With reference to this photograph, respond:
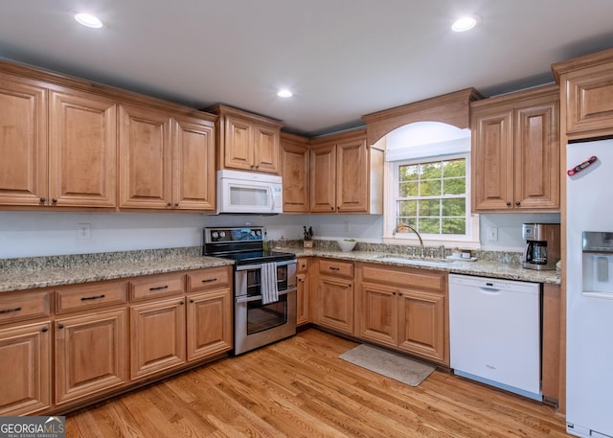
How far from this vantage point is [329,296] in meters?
3.61

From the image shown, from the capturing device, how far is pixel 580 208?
1.99 meters

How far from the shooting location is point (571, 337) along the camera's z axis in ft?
6.61

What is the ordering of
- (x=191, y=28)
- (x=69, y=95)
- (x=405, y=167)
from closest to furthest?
1. (x=191, y=28)
2. (x=69, y=95)
3. (x=405, y=167)

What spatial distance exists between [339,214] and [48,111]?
2883 millimetres

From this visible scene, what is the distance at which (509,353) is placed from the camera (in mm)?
2383

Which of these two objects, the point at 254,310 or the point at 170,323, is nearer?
the point at 170,323

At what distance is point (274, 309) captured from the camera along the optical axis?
332 centimetres

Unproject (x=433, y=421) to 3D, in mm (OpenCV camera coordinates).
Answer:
(822, 1308, 2102)

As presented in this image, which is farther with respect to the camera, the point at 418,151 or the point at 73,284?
the point at 418,151

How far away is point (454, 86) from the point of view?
271 cm

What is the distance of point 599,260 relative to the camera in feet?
6.48

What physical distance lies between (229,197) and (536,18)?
260cm

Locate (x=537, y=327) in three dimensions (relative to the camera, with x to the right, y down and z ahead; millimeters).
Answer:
(1613, 755, 2264)

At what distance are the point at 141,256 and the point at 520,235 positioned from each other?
3360 mm

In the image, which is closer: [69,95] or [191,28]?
[191,28]

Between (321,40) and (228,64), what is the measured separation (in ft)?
2.38

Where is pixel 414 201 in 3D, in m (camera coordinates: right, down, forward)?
(1.22, -0.20, 3.68)

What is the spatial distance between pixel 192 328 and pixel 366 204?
2.16 metres

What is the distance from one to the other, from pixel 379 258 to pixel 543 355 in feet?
4.81

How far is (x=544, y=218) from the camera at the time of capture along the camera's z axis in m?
2.70

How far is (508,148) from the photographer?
103 inches

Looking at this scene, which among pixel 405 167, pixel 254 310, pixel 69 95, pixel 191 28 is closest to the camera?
pixel 191 28
